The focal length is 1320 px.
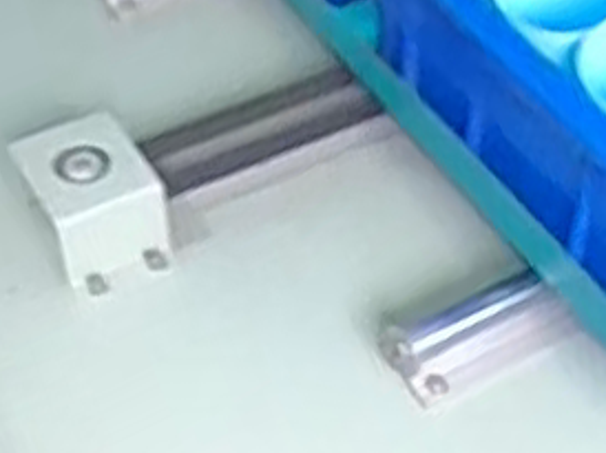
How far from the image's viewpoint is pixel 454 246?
2.363ft

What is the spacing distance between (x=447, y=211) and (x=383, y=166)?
52 mm

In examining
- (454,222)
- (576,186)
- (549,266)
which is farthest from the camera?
(454,222)

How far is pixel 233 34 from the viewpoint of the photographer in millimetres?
925

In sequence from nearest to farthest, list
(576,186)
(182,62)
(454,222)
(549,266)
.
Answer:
(576,186) < (549,266) < (454,222) < (182,62)

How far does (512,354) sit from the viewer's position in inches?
26.31

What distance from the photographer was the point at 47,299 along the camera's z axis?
711mm

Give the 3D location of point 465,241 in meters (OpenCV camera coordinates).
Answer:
(0.089, 0.008, 0.720)

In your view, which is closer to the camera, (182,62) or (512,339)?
(512,339)

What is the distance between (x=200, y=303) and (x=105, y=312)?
0.165ft

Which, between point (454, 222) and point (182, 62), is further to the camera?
point (182, 62)

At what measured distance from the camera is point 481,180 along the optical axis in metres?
0.693

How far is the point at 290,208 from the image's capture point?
2.464 ft

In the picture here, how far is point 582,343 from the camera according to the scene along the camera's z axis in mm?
667

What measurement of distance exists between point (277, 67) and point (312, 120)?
192mm

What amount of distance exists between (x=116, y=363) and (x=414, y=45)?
23.1 centimetres

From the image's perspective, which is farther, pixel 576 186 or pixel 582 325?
pixel 582 325

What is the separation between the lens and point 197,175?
745 mm

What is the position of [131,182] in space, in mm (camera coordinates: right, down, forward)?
(-90, -23, 712)

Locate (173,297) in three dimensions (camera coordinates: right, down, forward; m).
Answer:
(-0.069, 0.038, 0.716)

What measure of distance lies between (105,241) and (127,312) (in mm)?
41

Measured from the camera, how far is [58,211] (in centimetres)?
69.1
